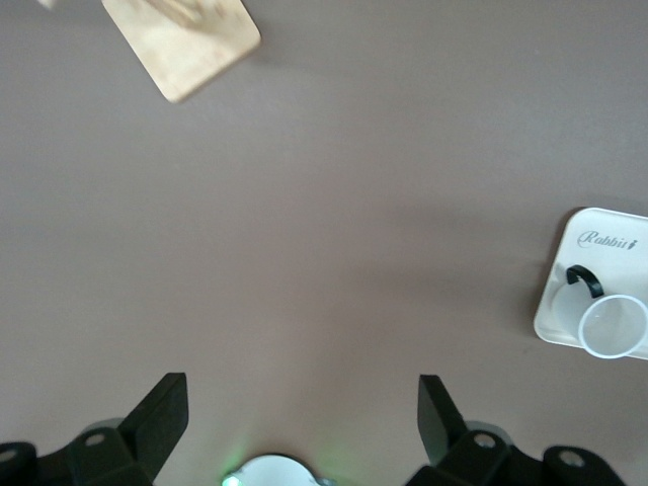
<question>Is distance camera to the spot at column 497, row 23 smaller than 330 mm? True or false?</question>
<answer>False.</answer>
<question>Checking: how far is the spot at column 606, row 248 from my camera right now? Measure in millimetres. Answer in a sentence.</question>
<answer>The spot at column 606, row 248 lies at roughly 590 mm from the camera.</answer>
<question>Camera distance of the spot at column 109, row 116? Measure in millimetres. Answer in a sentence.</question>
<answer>The distance between the lens and the spot at column 109, row 116 is 568 mm.</answer>
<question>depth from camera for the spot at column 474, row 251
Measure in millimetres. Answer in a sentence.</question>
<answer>The spot at column 474, row 251 is at a depth of 602 mm.</answer>
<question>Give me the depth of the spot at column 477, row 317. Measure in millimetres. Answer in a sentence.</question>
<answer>Measured from the camera, the spot at column 477, row 317 is 627 mm away.</answer>
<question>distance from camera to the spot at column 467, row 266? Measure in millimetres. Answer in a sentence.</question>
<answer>From the viewpoint of this photo, the spot at column 467, row 266 is 608 mm away.</answer>
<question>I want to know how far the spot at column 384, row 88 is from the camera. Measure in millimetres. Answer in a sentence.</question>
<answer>From where the picture was taken, the spot at column 384, row 88 is about 549 mm away.</answer>
